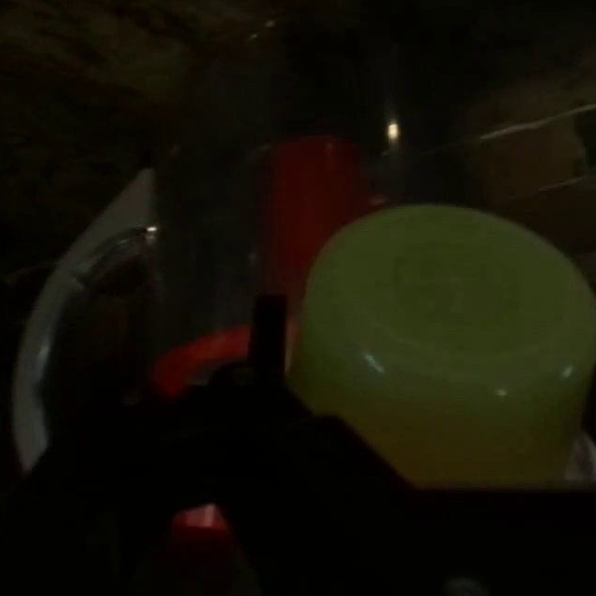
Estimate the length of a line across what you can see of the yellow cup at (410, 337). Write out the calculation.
Actual size ≈ 5.3 cm
Endpoints: (300, 309), (588, 384)
Size in pixels = √((588 - 300)² + (384 - 309)²) = 298 px
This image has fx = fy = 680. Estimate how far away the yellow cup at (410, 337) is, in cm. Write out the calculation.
Depth = focal length · actual size / size in pixels = 680 · 5.3 / 298 = 12.1 cm
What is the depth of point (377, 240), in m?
0.135
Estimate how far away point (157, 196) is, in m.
0.352
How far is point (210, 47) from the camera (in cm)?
36.9
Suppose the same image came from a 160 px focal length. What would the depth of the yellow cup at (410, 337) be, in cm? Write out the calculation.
Depth = focal length · actual size / size in pixels = 160 · 5.3 / 298 = 2.8 cm
